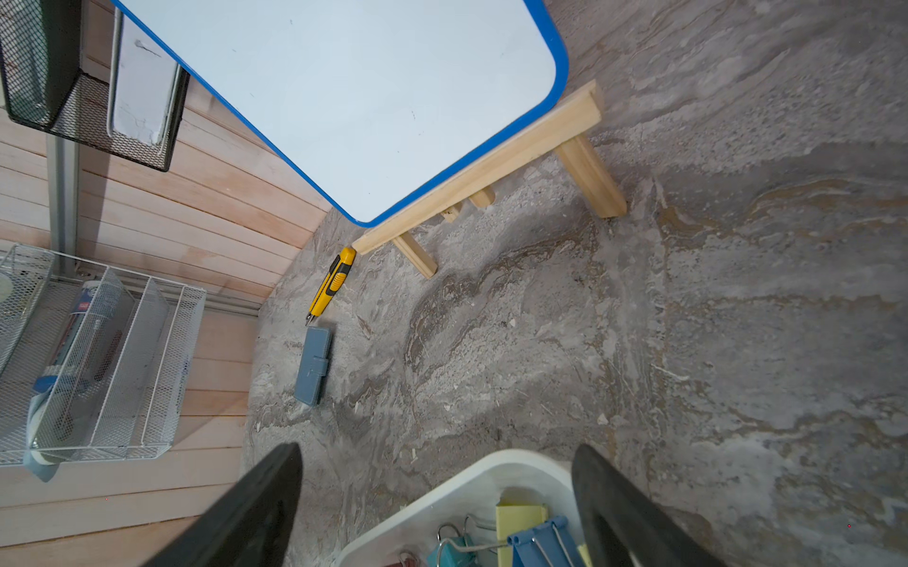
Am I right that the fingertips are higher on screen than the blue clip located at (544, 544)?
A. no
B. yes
B
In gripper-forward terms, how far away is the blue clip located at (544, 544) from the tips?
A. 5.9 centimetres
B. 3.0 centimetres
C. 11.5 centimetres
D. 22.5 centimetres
B
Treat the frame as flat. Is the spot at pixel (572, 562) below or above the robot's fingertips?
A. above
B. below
B
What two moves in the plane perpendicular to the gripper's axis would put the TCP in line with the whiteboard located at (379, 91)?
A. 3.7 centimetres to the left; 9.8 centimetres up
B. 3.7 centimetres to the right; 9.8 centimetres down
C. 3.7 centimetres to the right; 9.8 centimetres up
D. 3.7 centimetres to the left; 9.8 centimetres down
A
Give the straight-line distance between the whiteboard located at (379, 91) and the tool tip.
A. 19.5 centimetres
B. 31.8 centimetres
A
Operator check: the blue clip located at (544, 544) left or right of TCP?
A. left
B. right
B
